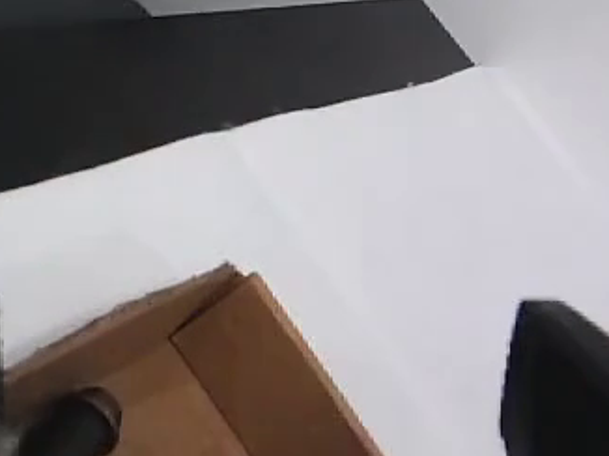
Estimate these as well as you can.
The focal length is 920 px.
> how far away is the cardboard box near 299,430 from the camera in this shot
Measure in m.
Roughly 0.303 metres.
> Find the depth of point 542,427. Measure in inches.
Depth: 4.4 inches.
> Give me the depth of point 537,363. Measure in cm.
11.3 centimetres.
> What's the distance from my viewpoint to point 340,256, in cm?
Depth: 42.6 centimetres.
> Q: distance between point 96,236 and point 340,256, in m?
Looks like 0.140 metres.
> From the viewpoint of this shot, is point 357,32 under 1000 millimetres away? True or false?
True
